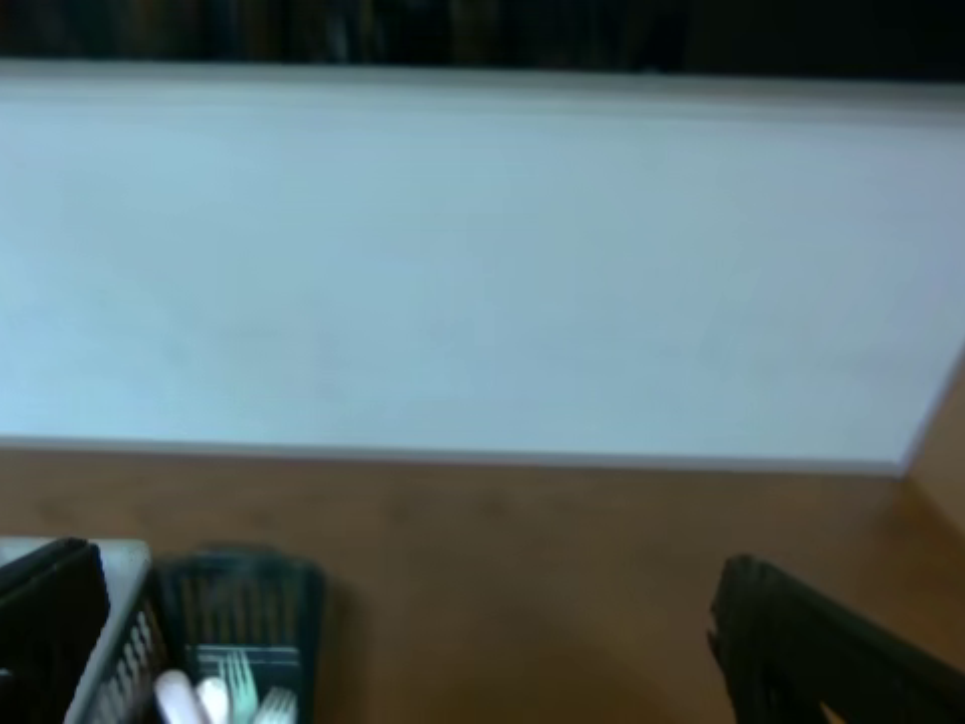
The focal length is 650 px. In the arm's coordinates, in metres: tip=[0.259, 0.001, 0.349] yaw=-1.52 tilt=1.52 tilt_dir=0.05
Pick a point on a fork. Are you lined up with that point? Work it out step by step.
Fork: pixel (234, 664)
Spot straight below the gripper: below the picture
Gap right in the picture ~ -0.137 m
Gap up in the picture ~ 0.254 m
Picture right, in the arm's axes = (cos(yaw), sin(yaw)) = (cos(-1.52), sin(-1.52)) = (0.051, -0.999)
Picture up, in the arm's axes = (-sin(yaw), cos(yaw)) = (0.999, 0.051)
Move = gap right * picture right + gap up * picture up = -0.137 * (0.051, -0.999) + 0.254 * (0.999, 0.051) = (0.247, 0.150) m
Goal = tip + move = (0.259, 0.001) + (0.247, 0.150) = (0.506, 0.151) m
Distance to move = sqrt(0.247**2 + 0.150**2) = 0.289 m
Lined up (within 0.02 m)? 0.289 >= 0.02, so no
